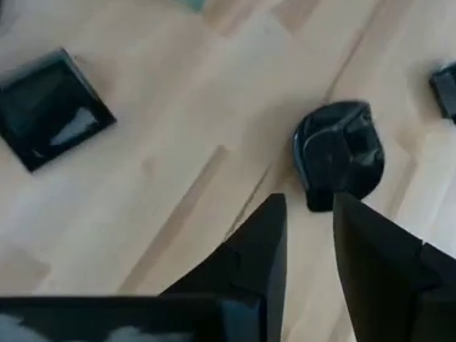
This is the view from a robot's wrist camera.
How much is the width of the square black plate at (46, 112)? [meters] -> Around 0.061 m
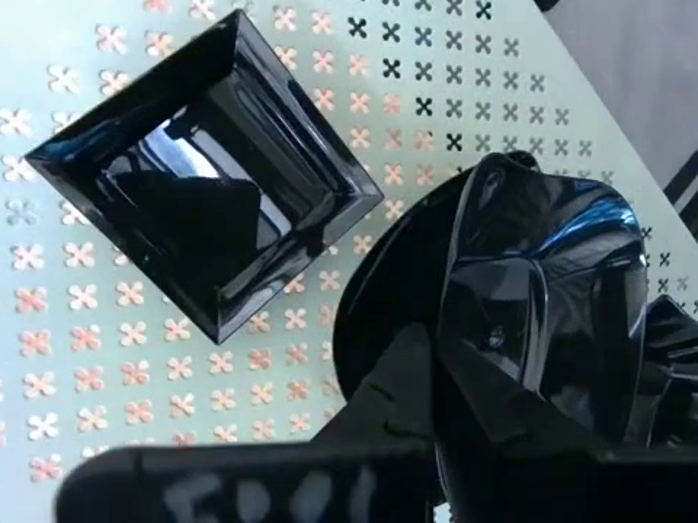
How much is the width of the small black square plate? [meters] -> Around 0.061 m
